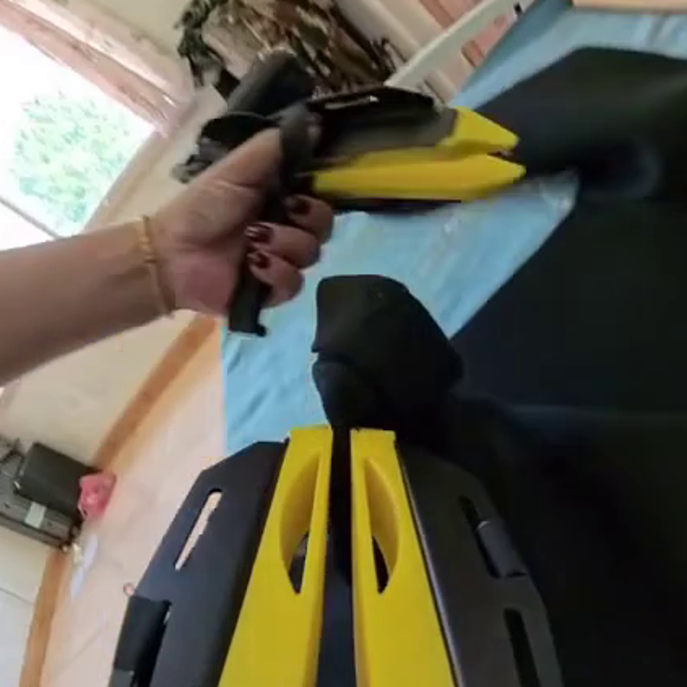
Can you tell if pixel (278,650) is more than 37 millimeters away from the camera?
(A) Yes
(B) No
A
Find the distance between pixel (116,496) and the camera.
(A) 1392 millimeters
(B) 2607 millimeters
B
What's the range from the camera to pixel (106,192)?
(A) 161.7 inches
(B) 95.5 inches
B
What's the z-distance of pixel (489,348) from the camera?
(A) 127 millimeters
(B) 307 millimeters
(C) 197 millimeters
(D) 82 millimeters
B
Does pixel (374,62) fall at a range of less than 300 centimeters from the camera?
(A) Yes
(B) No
A
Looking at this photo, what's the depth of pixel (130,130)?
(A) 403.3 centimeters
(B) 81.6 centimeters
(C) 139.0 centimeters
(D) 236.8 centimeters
D
